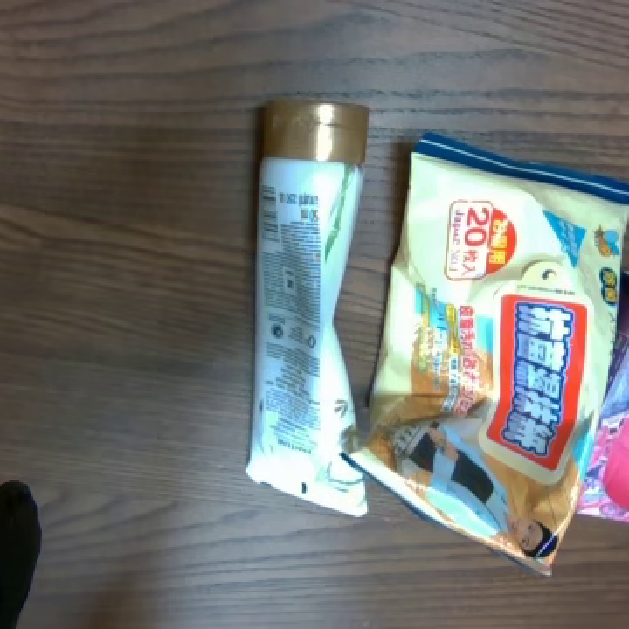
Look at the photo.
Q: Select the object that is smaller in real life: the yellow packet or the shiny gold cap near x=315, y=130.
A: The shiny gold cap
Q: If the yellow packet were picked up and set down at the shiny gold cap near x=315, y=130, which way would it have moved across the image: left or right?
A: Left
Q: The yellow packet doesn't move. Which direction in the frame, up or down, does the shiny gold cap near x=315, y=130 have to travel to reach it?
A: Down
